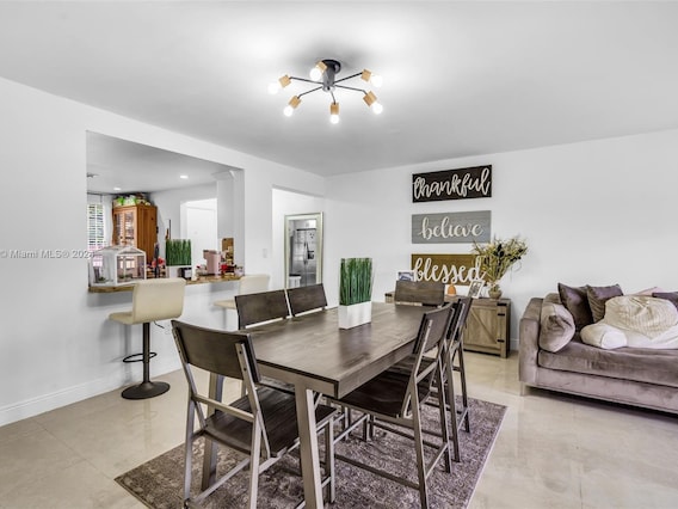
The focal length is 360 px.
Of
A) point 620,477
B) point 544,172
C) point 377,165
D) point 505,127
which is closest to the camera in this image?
point 620,477

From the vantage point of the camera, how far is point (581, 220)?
13.6 ft

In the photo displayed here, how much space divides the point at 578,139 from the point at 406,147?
181cm

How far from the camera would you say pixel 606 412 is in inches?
111

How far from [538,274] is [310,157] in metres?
3.12

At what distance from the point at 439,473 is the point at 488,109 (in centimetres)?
276

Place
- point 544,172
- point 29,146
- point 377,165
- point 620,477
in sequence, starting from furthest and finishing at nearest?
point 377,165, point 544,172, point 29,146, point 620,477

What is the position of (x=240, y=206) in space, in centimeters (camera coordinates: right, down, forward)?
(-122, -59, 436)

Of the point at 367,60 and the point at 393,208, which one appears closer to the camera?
the point at 367,60

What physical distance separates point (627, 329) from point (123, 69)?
13.8 feet

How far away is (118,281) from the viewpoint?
123 inches

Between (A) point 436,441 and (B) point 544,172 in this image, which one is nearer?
(A) point 436,441

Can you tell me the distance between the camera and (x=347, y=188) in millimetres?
5711

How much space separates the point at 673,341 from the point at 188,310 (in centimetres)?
427

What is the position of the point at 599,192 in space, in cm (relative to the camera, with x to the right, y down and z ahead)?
(283, -67, 404)

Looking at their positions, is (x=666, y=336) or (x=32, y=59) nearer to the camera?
(x=32, y=59)

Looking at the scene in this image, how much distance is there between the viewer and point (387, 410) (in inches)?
66.8

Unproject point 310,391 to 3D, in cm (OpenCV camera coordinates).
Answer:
(-11, 53, 139)

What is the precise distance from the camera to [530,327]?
10.0ft

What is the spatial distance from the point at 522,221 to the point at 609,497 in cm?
317

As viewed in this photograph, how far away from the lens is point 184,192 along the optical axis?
649 cm

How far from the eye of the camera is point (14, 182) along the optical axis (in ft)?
8.08

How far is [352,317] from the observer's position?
2084mm
